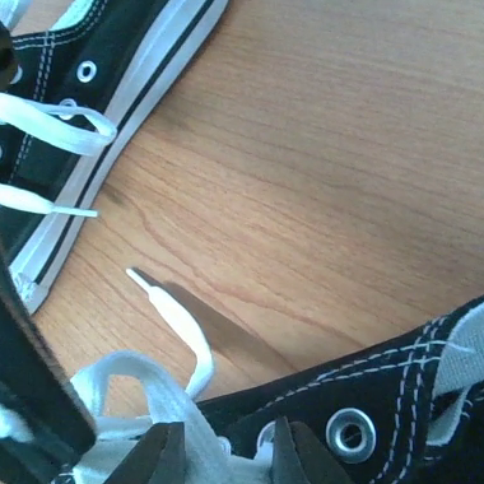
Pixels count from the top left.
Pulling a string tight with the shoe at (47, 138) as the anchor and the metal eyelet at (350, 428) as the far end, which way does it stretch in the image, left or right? right
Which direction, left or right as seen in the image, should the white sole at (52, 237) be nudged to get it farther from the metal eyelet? left
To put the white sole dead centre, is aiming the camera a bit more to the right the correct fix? no
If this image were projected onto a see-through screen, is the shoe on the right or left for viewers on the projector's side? left
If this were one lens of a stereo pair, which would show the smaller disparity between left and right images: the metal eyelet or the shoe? the shoe
